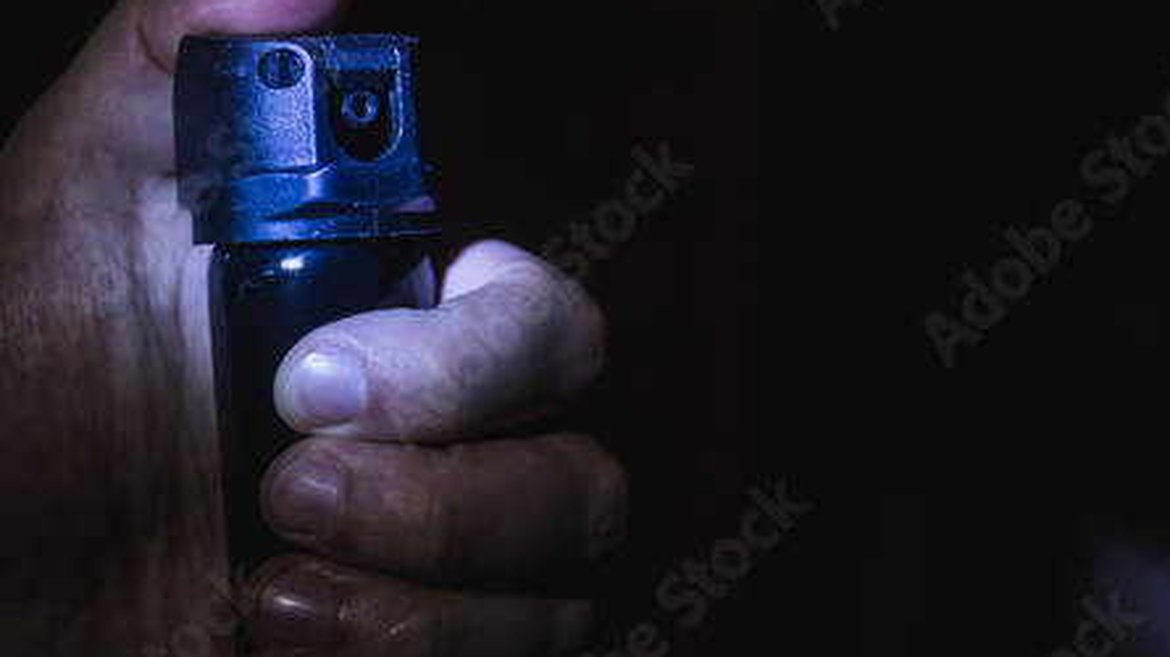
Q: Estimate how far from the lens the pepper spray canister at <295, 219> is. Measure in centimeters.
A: 14.5 cm
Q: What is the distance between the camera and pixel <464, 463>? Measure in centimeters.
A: 16.9 cm
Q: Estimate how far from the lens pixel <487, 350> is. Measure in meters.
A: 0.167 m
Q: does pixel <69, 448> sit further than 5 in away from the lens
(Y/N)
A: Y
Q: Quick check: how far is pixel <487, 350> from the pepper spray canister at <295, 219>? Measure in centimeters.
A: 3.9 cm
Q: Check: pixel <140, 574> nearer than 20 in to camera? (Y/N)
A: Y
